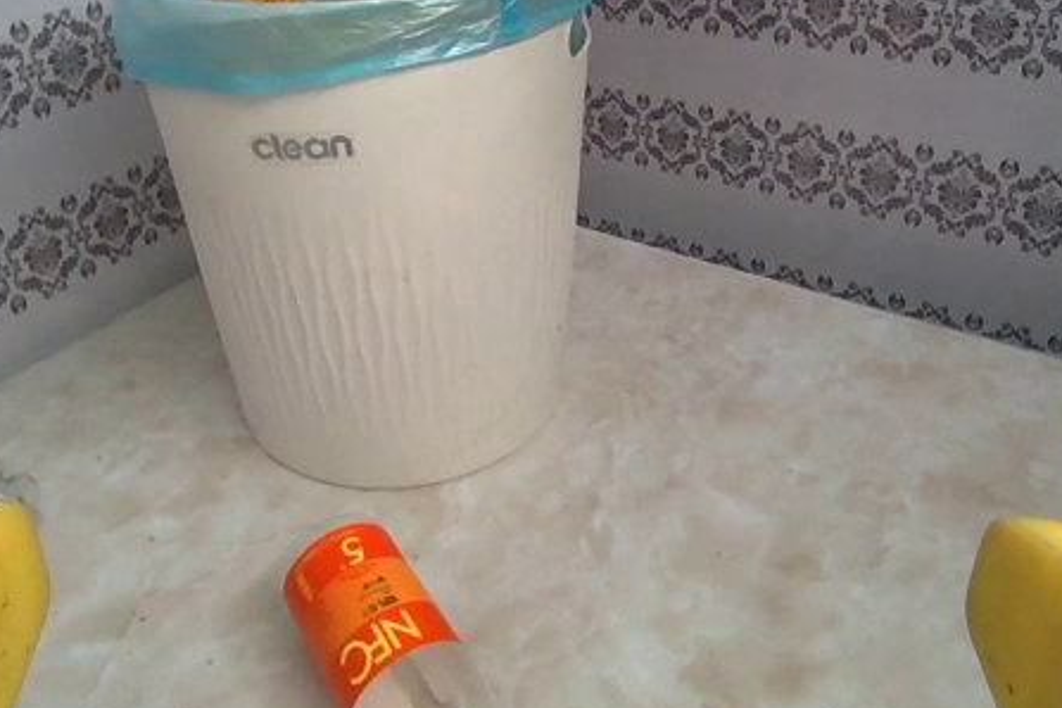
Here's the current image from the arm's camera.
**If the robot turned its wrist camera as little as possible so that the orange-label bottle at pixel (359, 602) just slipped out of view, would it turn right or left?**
right

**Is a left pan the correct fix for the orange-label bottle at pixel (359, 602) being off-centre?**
yes

